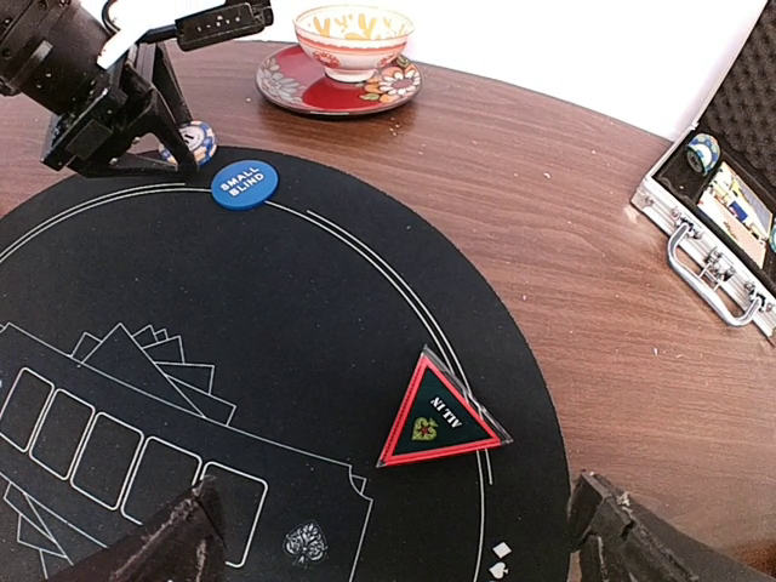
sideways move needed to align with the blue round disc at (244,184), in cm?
left by 10.8 cm
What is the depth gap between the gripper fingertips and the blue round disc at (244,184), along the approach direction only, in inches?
around 8.5 in
